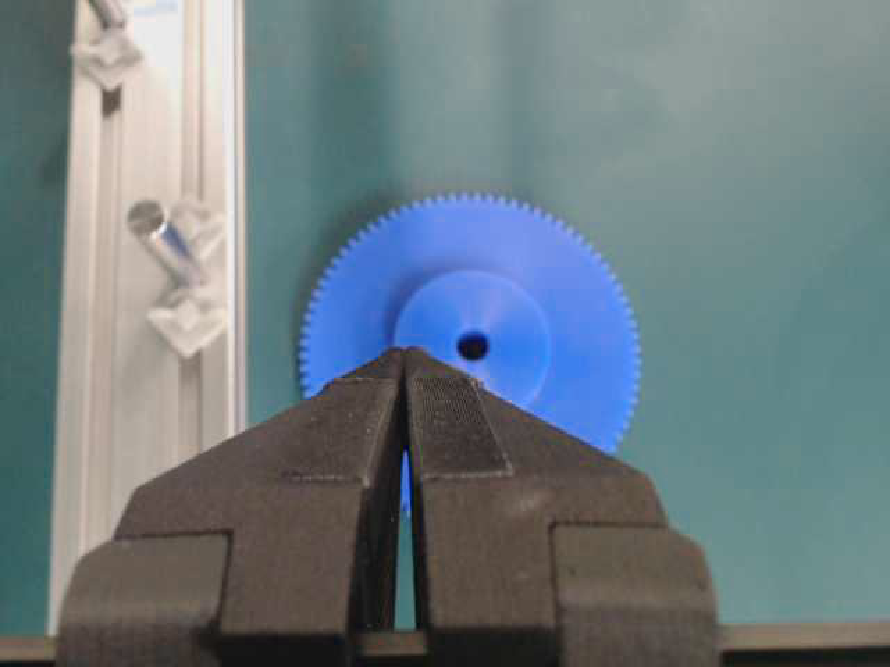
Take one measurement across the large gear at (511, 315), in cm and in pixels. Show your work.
Real size ≈ 12.2 cm
Opposite edges: (318, 280), (637, 339)
Size in pixels = sqrt((637 - 318)^2 + (339 - 280)^2) = 324 px
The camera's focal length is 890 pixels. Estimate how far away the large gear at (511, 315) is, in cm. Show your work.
Depth = focal length * real size / size in pixels = 890 * 12.2 / 324 = 33.5 cm
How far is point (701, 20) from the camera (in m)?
0.382
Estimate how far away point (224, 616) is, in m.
0.081
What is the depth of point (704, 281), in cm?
35.1
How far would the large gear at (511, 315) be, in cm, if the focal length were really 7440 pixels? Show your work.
Depth = focal length * real size / size in pixels = 7440 * 12.2 / 324 = 280.1 cm
